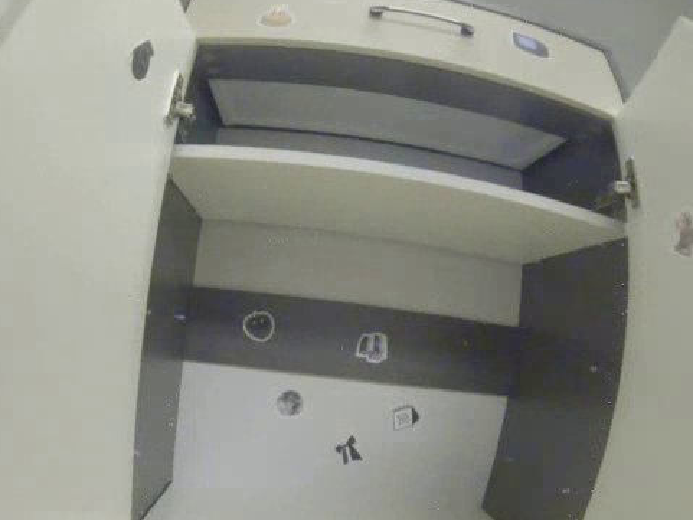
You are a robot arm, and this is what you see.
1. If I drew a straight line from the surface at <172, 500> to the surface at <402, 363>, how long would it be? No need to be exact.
0.41 m
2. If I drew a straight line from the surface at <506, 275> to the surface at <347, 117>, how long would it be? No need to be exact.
0.37 m
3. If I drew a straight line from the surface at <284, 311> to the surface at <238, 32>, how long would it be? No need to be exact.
0.45 m
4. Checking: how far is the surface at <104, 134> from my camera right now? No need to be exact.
0.27 m
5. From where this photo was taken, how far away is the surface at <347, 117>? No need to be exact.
0.67 m
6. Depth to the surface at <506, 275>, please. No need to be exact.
0.73 m
